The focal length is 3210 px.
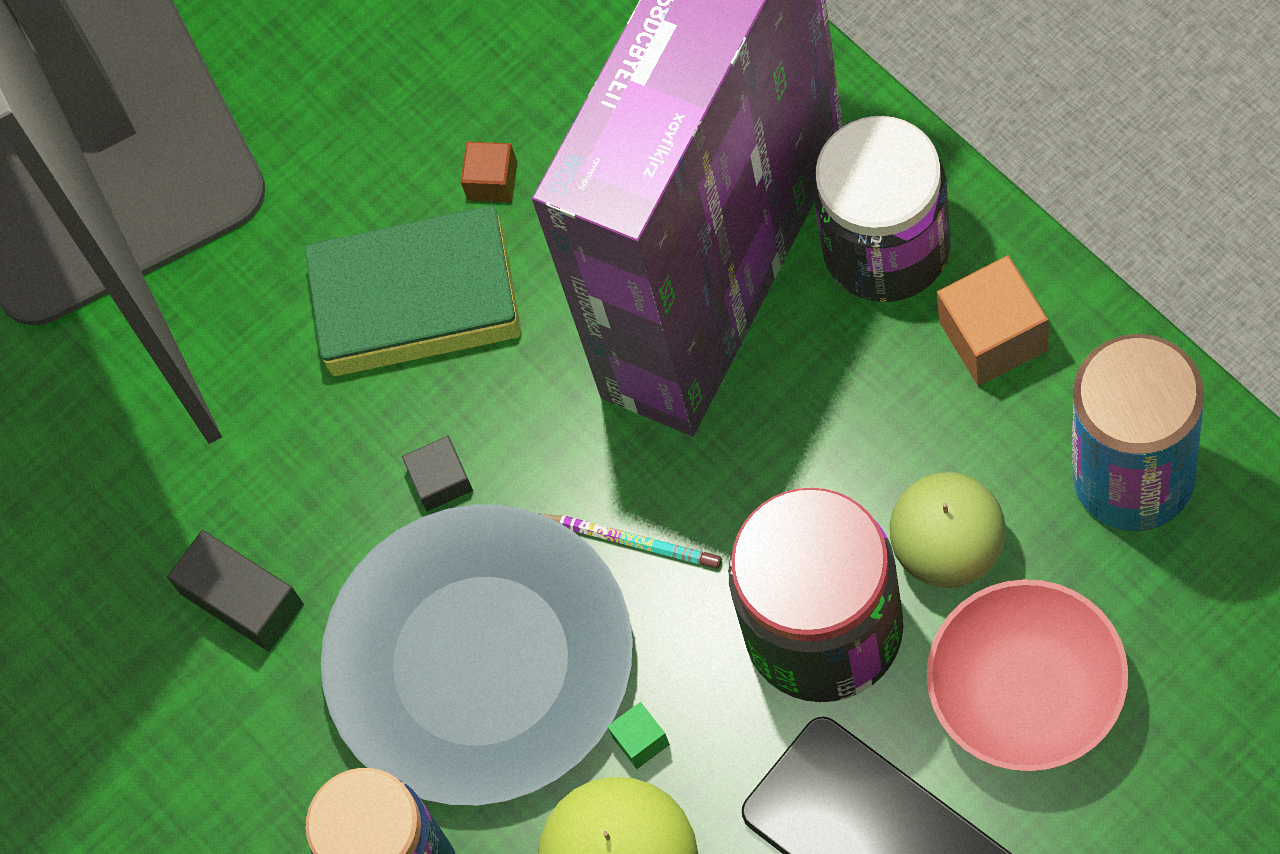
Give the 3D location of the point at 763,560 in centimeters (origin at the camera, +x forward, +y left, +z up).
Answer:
(163.0, -6.3, -6.8)

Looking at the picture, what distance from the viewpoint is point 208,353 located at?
183.7 centimetres

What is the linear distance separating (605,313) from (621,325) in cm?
1.1

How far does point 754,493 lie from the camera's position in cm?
176.5

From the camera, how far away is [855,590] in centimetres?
161.8

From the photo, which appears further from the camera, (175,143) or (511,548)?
(175,143)

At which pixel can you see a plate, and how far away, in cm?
[477,654], 174.5 cm

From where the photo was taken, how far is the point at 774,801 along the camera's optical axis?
5.543 ft

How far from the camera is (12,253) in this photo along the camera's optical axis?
6.122 ft

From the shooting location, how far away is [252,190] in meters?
1.862

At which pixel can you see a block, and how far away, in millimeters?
[993,320], 1738 millimeters

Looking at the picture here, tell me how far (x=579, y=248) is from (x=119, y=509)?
1.197 ft

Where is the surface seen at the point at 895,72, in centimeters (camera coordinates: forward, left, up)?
(262.4, -20.9, 29.0)

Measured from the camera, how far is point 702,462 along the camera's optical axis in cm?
177.5

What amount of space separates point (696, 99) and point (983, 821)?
412 mm

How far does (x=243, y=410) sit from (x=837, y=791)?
0.408 meters

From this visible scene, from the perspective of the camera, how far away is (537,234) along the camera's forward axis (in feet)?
6.038

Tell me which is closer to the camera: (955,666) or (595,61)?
(955,666)

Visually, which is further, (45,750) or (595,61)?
(595,61)
